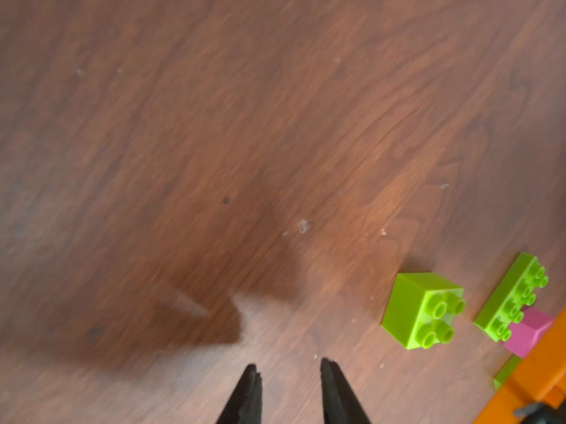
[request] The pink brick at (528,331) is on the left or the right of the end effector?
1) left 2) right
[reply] 2
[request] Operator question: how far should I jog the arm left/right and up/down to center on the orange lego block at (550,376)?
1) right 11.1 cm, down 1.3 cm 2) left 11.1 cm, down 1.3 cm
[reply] 1
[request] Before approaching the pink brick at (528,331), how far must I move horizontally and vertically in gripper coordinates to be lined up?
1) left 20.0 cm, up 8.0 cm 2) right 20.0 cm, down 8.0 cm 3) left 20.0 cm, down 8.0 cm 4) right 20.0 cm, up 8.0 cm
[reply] 2
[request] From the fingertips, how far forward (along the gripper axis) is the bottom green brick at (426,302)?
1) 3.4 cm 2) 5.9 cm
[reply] 1
